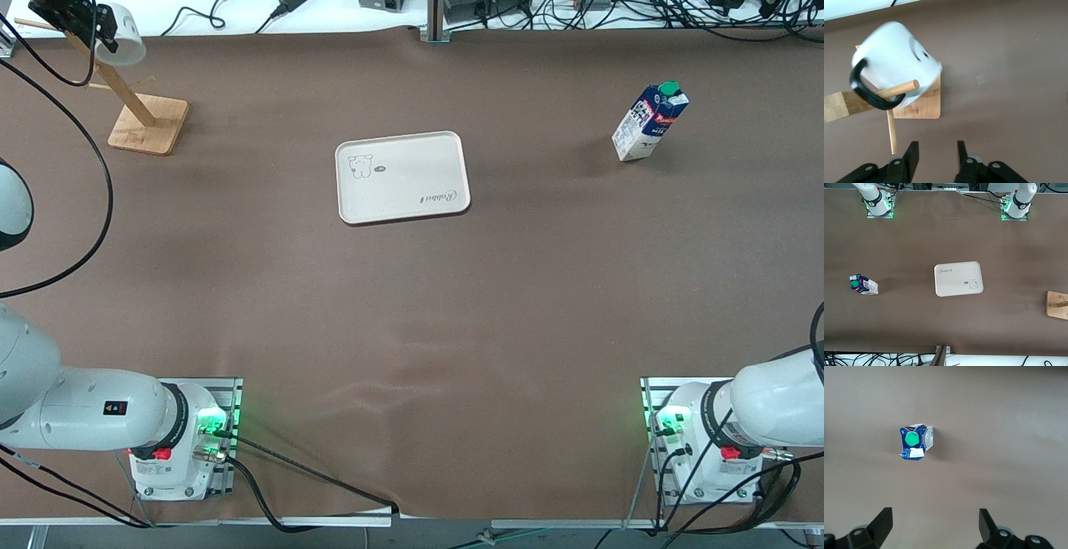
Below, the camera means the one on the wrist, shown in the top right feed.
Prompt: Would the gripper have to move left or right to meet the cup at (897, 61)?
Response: left

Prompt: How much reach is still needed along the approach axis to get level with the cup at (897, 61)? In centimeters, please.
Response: 1.8 cm

